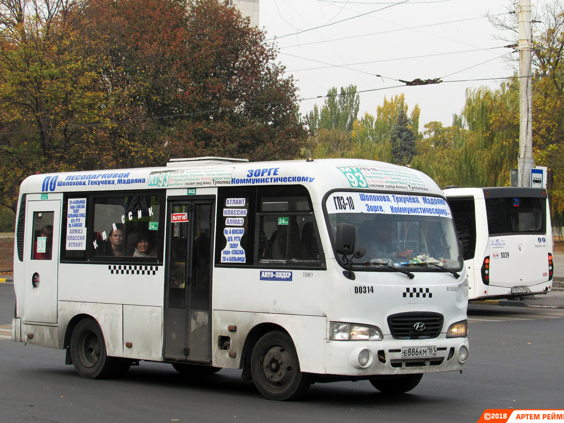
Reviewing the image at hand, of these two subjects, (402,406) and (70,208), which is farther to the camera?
(70,208)

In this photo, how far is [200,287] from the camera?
361 inches

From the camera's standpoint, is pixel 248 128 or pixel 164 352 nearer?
pixel 164 352

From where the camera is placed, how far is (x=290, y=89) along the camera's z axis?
43725 mm

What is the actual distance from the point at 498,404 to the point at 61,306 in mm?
6128

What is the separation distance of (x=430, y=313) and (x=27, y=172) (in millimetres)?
30132

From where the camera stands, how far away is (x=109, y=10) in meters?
41.1

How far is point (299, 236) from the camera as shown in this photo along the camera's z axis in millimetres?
8377

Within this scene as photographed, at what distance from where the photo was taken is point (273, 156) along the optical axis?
1612 inches

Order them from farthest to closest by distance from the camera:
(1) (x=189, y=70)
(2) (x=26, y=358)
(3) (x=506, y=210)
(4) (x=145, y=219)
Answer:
(1) (x=189, y=70) > (3) (x=506, y=210) > (2) (x=26, y=358) > (4) (x=145, y=219)

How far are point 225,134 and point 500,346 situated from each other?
28.4 m

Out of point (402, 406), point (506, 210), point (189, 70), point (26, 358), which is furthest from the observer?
point (189, 70)

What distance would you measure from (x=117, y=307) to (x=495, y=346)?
7170mm

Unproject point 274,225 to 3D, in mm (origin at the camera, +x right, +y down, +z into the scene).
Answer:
(-82, 165, 8656)

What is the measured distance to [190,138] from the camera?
39.4 metres

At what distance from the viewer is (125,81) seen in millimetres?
40210

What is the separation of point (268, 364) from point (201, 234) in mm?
1931

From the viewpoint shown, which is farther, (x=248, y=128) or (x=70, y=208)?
(x=248, y=128)

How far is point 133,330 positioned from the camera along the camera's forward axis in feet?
31.9

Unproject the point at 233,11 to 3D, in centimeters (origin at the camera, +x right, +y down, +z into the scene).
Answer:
(-286, -1172, 4326)

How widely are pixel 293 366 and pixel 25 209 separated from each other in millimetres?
5578

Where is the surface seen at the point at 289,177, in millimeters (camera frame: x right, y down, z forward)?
(82, -391, 8571)

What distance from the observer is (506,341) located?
1425cm
